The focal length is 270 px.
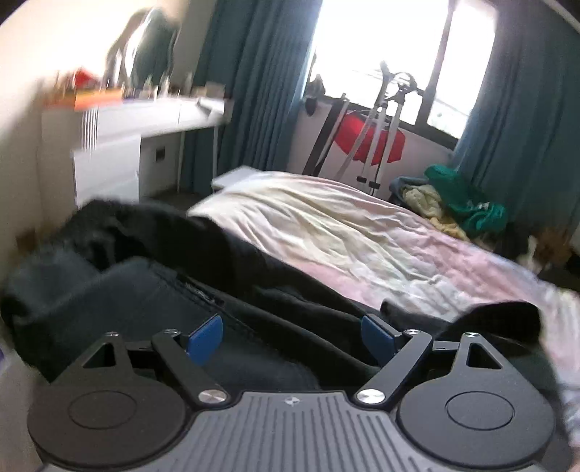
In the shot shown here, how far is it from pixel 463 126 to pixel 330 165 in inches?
41.50

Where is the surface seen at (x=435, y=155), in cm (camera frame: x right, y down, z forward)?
(95.2, -63.1, 150.9)

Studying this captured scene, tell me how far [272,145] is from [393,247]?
4.849 ft

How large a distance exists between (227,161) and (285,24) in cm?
114.8

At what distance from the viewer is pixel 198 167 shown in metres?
1.974

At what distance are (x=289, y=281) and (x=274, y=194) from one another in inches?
13.71

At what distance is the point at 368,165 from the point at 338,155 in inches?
7.53

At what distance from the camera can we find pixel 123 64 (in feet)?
3.130

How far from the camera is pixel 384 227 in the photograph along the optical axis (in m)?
0.607

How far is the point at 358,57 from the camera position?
1527 millimetres

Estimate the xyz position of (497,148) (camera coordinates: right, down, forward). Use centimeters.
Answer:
(132.2, -66.1, 124.6)

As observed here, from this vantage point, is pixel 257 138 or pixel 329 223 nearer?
pixel 329 223

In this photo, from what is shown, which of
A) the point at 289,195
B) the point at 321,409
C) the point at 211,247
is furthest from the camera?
the point at 289,195

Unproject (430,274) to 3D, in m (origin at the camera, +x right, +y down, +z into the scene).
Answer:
(0.291, 0.048, 0.510)

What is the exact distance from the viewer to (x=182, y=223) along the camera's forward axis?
0.873 ft

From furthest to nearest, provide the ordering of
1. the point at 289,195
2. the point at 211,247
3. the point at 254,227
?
the point at 289,195
the point at 254,227
the point at 211,247

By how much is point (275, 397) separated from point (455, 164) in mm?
1826

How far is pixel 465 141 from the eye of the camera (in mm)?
1334

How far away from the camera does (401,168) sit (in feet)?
5.198

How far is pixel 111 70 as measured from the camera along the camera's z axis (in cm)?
80.5

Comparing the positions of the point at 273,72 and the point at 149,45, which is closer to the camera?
the point at 149,45

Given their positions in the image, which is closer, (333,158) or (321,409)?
(321,409)

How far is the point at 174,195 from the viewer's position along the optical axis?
1.947 m
